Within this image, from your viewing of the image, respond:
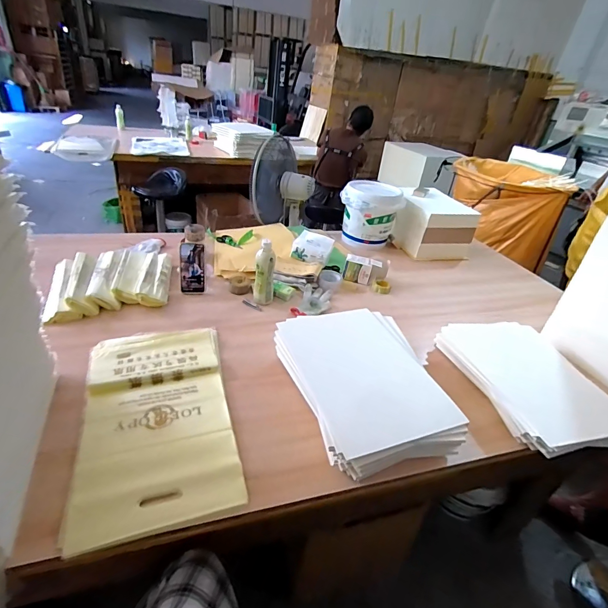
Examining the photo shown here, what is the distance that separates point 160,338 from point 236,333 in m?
0.21

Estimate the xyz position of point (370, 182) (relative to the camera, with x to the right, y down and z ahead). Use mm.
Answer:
(290, -541, 1536)

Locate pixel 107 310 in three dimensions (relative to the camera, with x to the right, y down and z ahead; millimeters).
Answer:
(-569, 18, 995)

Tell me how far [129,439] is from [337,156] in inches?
87.06

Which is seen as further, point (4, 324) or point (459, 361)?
point (459, 361)

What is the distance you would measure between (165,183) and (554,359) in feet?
7.53

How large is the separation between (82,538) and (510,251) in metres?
2.45

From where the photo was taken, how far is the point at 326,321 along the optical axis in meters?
0.89

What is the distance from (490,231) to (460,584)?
1.83 metres

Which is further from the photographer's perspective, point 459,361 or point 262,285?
point 262,285

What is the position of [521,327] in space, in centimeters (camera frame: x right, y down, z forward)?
(61.7, 6.2, 102.7)

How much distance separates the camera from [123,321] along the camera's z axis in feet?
3.28

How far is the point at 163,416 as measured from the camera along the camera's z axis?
0.73 m

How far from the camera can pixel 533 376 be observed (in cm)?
89.0

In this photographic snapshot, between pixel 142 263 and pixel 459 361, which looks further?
pixel 142 263

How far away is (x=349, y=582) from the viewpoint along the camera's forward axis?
112.6cm

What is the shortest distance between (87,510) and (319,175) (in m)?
2.33

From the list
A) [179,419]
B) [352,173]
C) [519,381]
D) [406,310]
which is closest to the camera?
[179,419]

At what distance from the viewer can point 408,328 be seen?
46.32 inches

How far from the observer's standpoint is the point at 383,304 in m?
1.23

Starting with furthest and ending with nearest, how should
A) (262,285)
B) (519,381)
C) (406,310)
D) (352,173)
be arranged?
(352,173)
(406,310)
(262,285)
(519,381)

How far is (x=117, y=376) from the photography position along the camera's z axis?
31.22 inches

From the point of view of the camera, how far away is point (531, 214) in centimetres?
215.0
